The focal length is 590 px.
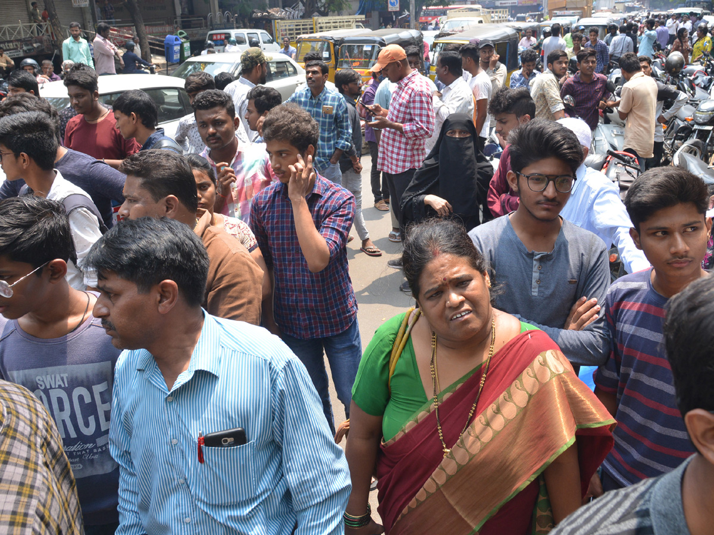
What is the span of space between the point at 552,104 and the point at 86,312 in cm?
588

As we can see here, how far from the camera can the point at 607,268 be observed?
7.25 ft

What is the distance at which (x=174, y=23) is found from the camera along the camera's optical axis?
30.1 metres

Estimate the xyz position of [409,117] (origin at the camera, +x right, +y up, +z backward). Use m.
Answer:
(0.48, 1.38, -5.43)

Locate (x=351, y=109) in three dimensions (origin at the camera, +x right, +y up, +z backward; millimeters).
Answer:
(-56, 1762, -6566)

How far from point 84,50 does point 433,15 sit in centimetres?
3292

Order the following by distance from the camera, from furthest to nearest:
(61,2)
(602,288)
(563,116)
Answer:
1. (61,2)
2. (563,116)
3. (602,288)

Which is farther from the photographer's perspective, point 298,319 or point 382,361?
point 298,319

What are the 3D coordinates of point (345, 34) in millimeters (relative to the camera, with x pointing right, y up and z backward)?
(-301, 6380, -16125)

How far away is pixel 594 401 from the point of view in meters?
1.64

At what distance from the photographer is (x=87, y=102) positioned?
4699 mm

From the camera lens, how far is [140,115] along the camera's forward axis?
443 cm

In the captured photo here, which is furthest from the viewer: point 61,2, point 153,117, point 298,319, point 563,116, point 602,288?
point 61,2

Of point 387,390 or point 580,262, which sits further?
point 580,262

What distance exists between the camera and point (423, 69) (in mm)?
16750

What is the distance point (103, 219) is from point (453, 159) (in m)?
2.27

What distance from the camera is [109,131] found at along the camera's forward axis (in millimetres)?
4730

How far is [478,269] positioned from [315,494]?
80 centimetres

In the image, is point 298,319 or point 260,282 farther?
point 298,319

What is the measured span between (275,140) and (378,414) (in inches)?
59.3

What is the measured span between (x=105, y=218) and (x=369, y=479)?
9.04 feet

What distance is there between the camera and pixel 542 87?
6598mm

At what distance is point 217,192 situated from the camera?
3.50 metres
